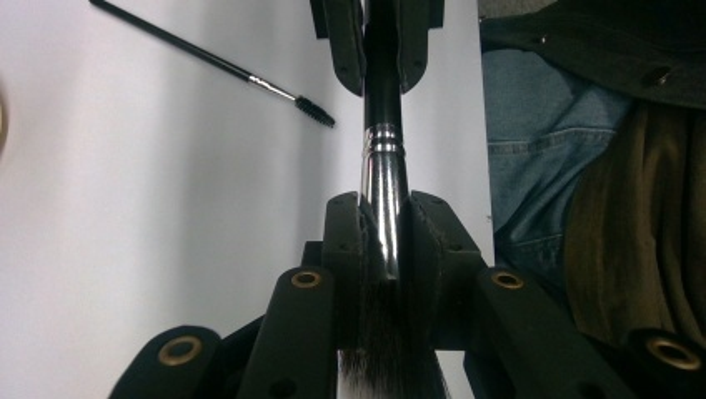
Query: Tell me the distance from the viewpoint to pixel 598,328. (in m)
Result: 0.258 meters
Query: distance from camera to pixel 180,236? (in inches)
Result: 8.0 inches
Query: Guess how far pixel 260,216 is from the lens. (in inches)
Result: 8.0 inches
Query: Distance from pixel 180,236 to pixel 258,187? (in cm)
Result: 5.2 centimeters
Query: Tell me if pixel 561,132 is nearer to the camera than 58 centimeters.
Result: yep
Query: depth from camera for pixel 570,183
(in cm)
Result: 29.4 centimeters
